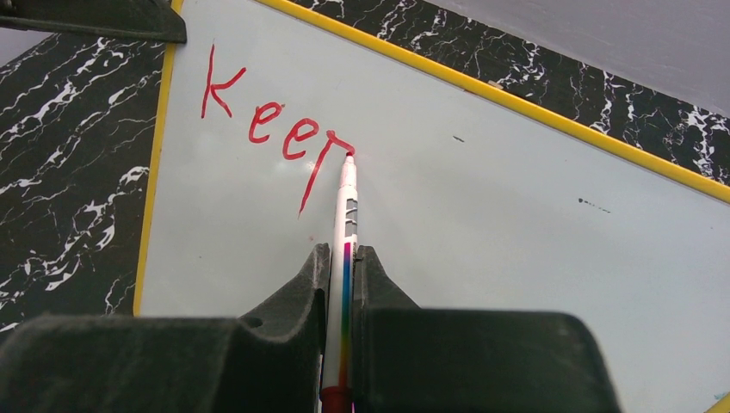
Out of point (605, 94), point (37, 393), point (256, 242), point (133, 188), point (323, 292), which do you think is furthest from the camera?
point (605, 94)

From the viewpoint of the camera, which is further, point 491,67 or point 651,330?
point 491,67

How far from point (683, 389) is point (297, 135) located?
0.237m

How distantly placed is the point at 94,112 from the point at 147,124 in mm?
67

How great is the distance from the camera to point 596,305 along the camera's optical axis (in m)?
0.182

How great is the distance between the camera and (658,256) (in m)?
0.168

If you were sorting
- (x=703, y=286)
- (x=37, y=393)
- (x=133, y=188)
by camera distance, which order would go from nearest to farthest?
(x=37, y=393), (x=703, y=286), (x=133, y=188)

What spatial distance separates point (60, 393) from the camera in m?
0.030

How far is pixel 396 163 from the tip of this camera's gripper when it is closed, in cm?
6.4

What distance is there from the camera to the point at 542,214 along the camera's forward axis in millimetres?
177

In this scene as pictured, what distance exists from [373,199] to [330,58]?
2.93 inches

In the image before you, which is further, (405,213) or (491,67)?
(491,67)

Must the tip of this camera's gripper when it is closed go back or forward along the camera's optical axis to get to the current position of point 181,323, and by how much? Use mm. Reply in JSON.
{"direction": "back", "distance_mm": 116}

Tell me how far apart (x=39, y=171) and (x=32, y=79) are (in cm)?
14.8

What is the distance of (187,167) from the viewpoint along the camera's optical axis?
9.36 inches

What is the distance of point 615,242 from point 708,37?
537 mm

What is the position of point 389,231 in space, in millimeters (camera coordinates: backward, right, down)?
(-204, 13, 12)

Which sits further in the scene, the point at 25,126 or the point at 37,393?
the point at 25,126

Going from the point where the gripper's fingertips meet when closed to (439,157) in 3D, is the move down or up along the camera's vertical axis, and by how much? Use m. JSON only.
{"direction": "up", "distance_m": 0.043}

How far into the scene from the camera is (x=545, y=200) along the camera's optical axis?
17.4 cm

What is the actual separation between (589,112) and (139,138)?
590mm

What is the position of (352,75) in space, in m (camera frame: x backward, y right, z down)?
(-0.185, -0.007, -0.067)

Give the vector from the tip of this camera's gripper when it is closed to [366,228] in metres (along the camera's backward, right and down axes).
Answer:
(-0.059, 0.008, -0.008)

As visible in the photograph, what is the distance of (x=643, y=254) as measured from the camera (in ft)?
0.555

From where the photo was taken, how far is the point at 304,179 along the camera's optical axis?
8.35 inches

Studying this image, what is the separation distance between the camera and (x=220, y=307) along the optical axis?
10.43 inches

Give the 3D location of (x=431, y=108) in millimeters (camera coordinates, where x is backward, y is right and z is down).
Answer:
(-178, 31, -48)
